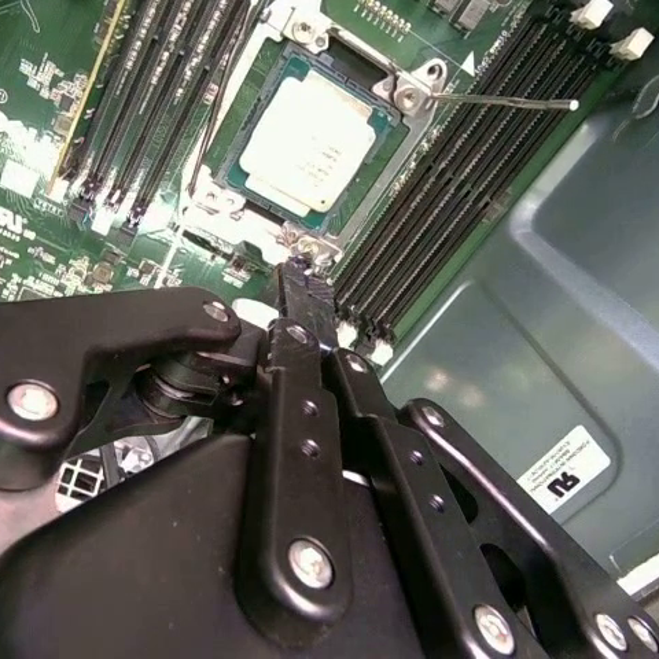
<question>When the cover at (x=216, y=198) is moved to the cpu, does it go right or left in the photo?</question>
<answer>right</answer>
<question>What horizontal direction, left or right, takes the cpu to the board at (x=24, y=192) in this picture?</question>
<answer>left</answer>
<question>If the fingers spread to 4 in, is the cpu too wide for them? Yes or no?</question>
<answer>no</answer>
